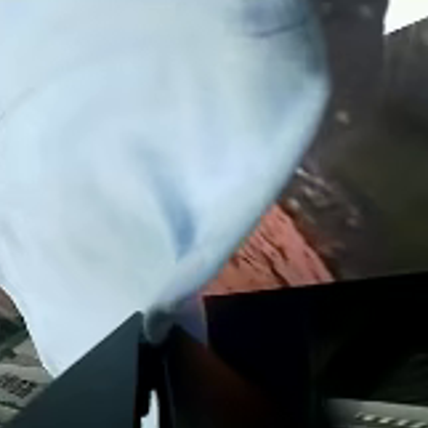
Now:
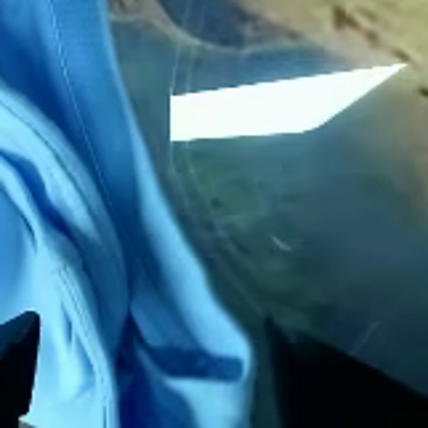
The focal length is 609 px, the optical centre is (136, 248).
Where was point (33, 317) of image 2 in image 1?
on the gripper
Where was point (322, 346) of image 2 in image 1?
on the gripper
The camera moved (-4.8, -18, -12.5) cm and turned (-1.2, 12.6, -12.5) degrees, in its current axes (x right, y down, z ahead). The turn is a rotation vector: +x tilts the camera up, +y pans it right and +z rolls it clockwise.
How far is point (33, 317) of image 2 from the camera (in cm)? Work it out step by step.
Same point in image 1: it moves with the camera, so can't triangulate
Depth by eye ≈ 16.1 cm
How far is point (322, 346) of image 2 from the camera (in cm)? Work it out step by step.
Same point in image 1: it moves with the camera, so can't triangulate
Depth by eye ≈ 13.8 cm
